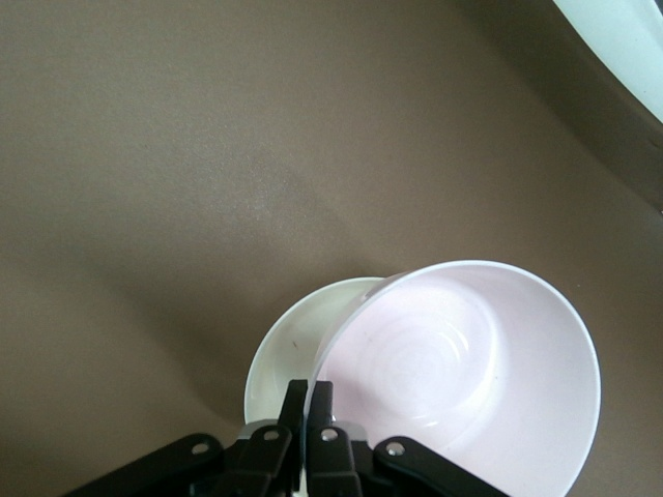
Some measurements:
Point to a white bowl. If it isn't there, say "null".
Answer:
<294, 335>
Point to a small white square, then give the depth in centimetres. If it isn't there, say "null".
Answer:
null
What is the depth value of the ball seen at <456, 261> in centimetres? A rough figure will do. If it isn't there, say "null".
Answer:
null
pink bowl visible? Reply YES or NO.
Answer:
YES
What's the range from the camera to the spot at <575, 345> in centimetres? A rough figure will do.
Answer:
17 cm
